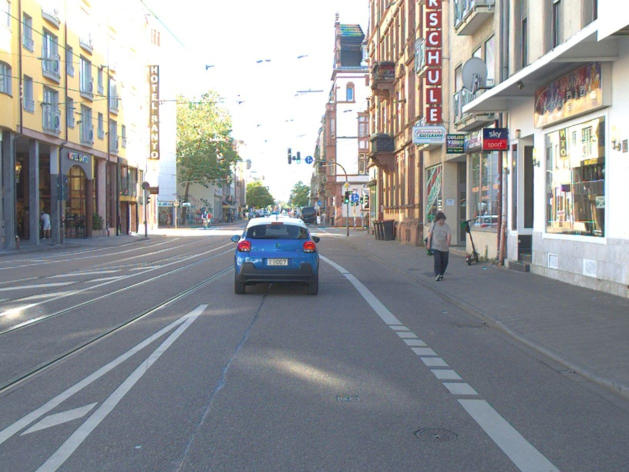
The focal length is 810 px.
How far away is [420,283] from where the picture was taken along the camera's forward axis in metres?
19.0

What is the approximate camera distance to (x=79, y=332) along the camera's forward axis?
34.3ft

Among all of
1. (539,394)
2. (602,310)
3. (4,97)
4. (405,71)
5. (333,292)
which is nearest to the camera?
(539,394)

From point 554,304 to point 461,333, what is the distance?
8.53ft

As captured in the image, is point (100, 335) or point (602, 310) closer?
point (100, 335)

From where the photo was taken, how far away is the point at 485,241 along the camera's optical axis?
23777mm

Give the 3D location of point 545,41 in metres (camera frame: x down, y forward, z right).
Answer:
(-4.14, 18.10, 5.17)

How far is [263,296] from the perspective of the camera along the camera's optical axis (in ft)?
50.2

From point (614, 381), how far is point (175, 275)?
13948mm

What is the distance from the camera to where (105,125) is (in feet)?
173

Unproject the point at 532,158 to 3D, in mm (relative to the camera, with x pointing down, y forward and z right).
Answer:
(-1850, 20172, 5445)

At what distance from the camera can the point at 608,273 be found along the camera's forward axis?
1438 centimetres

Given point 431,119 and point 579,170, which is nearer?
point 579,170

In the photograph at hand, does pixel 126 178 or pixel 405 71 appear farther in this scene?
pixel 126 178

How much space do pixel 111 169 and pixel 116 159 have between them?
2.52 ft

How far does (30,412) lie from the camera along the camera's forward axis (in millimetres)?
6345

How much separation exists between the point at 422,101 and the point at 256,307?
23242 mm

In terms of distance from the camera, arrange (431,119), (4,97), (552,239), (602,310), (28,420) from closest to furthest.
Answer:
(28,420) < (602,310) < (552,239) < (431,119) < (4,97)

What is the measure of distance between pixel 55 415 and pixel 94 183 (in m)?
53.0

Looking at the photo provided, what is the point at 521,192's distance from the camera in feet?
65.8

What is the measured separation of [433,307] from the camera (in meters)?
14.2

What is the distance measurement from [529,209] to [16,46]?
2538cm

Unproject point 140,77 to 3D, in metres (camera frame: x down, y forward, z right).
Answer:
(-12.12, 64.76, -13.96)
